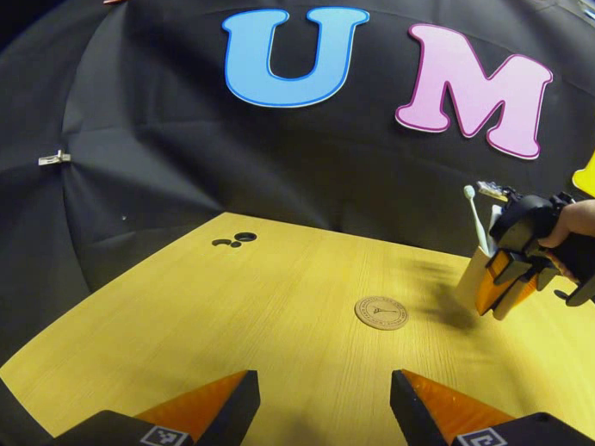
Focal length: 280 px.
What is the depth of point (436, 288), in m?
0.525
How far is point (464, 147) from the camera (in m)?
0.533
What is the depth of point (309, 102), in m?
0.509
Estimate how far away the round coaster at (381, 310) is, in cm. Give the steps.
True size ≈ 8.8 cm
Edge pixels: (355, 308), (407, 317)
Size in the image = √((407 − 355)² + (317 − 308)²) = 53 px
Distance from the camera = focal length × true size / size in the image = 280 × 8.8 / 53 = 46.5 cm
